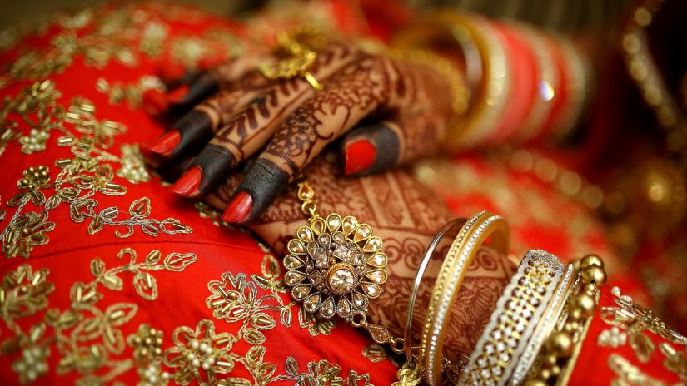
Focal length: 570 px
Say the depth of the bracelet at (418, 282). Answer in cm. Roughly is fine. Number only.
22
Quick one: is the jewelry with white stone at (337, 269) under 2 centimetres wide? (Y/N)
N.
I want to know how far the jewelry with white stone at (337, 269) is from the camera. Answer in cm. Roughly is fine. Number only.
23
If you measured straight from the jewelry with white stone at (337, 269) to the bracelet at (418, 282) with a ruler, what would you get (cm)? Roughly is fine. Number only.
3
